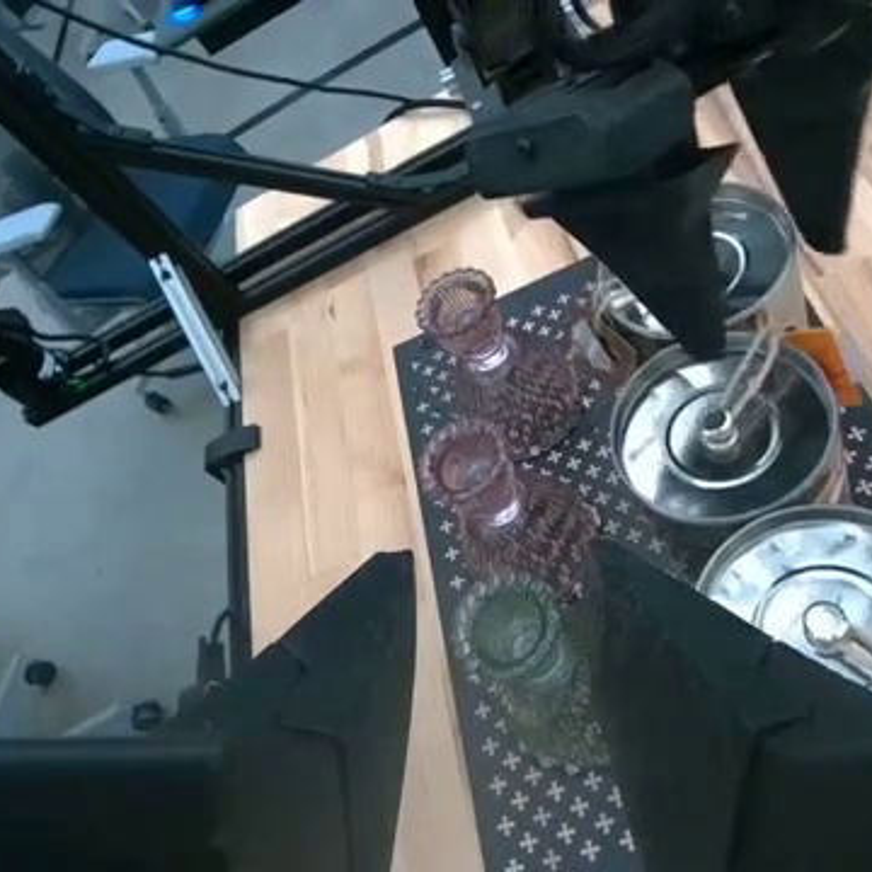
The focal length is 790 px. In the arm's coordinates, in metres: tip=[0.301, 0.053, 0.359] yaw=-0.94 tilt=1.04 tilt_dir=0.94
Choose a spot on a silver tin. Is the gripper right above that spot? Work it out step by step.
Silver tin: pixel (819, 565)
Where the gripper would land: (795, 862)
Offset right in the picture ≈ 0.043 m
Offset up in the picture ≈ 0.058 m
Picture right, in the arm's axes = (cos(yaw), sin(yaw)) = (cos(-0.94), sin(-0.94)) = (0.590, -0.808)
Picture up, in the arm's axes = (-sin(yaw), cos(yaw)) = (0.808, 0.590)
Move = offset right * picture right + offset up * picture up = 0.043 * (0.590, -0.808) + 0.058 * (0.808, 0.590) = (0.072, -0.001) m
Target = tip + move = (0.301, 0.053) + (0.072, -0.001) = (0.373, 0.052) m
Distance to move = sqrt(0.072^2 + (-0.001)^2) = 0.072 m
Lined up (within 0.02 m)? 0.072 >= 0.02, so no
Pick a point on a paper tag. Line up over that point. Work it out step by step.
Paper tag: pixel (815, 340)
Where the gripper would land: (795, 862)
Offset right in the picture ≈ 0.064 m
Offset up in the picture ≈ 0.142 m
Picture right, in the arm's axes = (cos(yaw), sin(yaw)) = (cos(-0.94), sin(-0.94)) = (0.590, -0.808)
Picture up, in the arm's axes = (-sin(yaw), cos(yaw)) = (0.808, 0.590)
Move = offset right * picture right + offset up * picture up = 0.064 * (0.590, -0.808) + 0.142 * (0.808, 0.590) = (0.152, 0.032) m
Target = tip + move = (0.301, 0.053) + (0.152, 0.032) = (0.453, 0.085) m
Distance to move = sqrt(0.152^2 + 0.032^2) = 0.155 m
Already lined up (within 0.02 m)? 0.155 >= 0.02, so no
